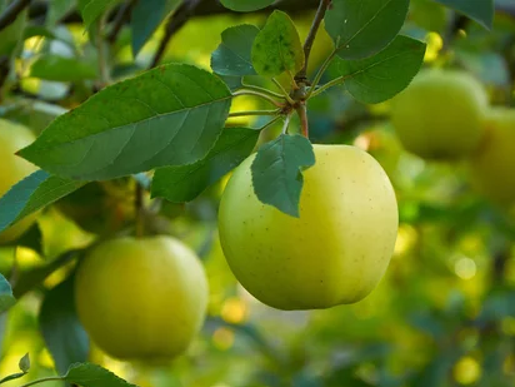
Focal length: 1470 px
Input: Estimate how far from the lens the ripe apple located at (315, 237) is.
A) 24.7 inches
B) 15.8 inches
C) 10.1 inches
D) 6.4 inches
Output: A
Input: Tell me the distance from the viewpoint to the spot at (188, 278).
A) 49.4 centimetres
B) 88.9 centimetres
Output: B
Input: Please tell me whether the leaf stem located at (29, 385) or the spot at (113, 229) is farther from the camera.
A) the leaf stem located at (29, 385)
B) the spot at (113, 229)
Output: B
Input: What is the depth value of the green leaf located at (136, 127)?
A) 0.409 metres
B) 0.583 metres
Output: B
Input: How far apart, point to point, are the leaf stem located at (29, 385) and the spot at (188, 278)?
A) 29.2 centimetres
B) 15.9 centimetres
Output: A
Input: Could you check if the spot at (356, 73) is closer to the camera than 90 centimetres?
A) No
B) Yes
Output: B
